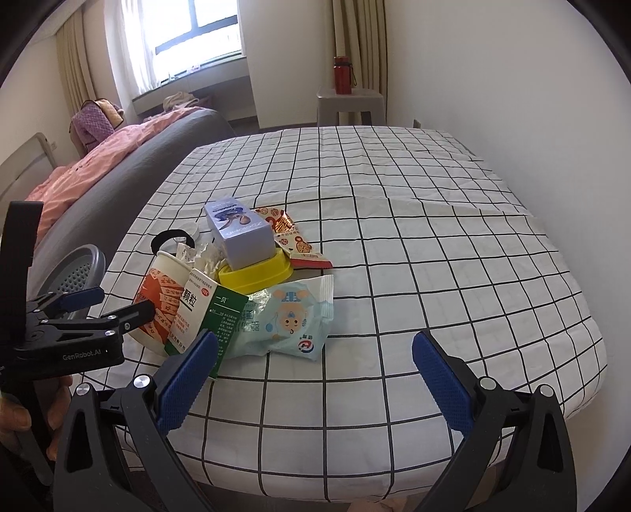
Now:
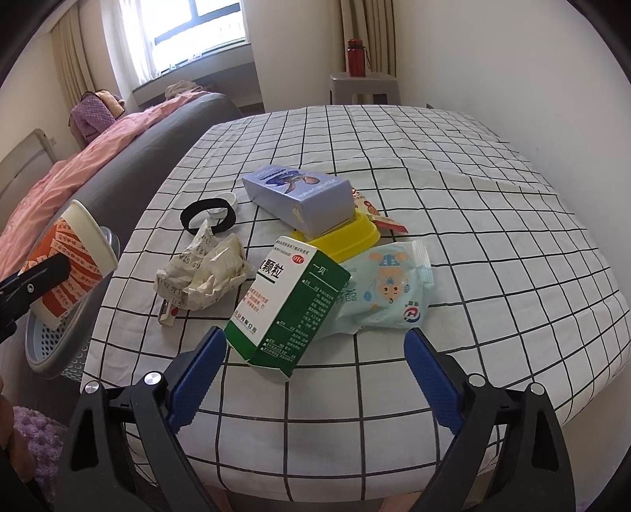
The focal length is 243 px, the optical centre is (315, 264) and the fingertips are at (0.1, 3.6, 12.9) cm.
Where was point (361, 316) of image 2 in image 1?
[266, 342]
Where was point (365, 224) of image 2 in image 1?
[279, 262]
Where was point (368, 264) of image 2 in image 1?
[271, 299]
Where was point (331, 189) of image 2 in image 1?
[253, 231]
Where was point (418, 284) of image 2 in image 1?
[314, 319]
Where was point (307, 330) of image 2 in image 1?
[217, 349]
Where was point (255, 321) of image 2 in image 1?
[183, 341]
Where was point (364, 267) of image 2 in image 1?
[267, 302]
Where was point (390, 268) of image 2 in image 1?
[292, 303]
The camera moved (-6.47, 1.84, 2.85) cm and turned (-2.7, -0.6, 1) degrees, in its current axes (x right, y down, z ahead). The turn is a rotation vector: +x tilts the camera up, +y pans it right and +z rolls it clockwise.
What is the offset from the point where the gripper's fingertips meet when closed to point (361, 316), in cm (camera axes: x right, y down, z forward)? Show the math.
Same point in image 1: (266, 342)
Lens distortion: small
With the camera's turn undone = (266, 342) rotated by (2.7, 0.6, -1) degrees = (271, 330)
Shift in x = 271 − 361 = -90 px
Pixels from centre = 271 − 315 = -44 px
Depth = (focal length × move right − pixels from centre × move ahead) / shift = (243 × (-6.47) − (-44) × 2.85) / (-90) = (-1572.21 − (-125.4)) / (-90) = -1446.81 / (-90) = 16.1 cm
Right of the camera = (x − centre x) × depth / focal length = (361 − 315) × 16.1 / 243 = 3.0 cm
Down from the camera = (y − centre y) × depth / focal length = (316 − 264) × 16.1 / 243 = 3.4 cm
From the fingertips = (right, down, depth) − fingertips = (3.0, 3.4, 16.1) − (0.1, 3.6, 12.9) = (2.9, -0.2, 3.2) cm
Between the fingers? no
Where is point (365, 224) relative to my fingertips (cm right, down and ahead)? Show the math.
Same point in image 1: (279, 262)
Lens distortion: small
With the camera's turn undone = (279, 262) rotated by (2.7, 0.6, -1) degrees = (281, 251)
Shift in x = 281 − 365 = -84 px
Pixels from centre = 281 − 315 = -34 px
Depth = (focal length × move right − pixels from centre × move ahead) / shift = (243 × (-6.47) − (-34) × 2.85) / (-84) = (-1572.21 − (-96.9)) / (-84) = -1475.31 / (-84) = 17.6 cm
Right of the camera = (x − centre x) × depth / focal length = (365 − 315) × 17.6 / 243 = 3.6 cm
Down from the camera = (y − centre y) × depth / focal length = (224 − 264) × 17.6 / 243 = -2.9 cm
From the fingertips = (right, down, depth) − fingertips = (3.6, -2.9, 17.6) − (0.1, 3.6, 12.9) = (3.5, -6.5, 4.7) cm
Between the fingers? no
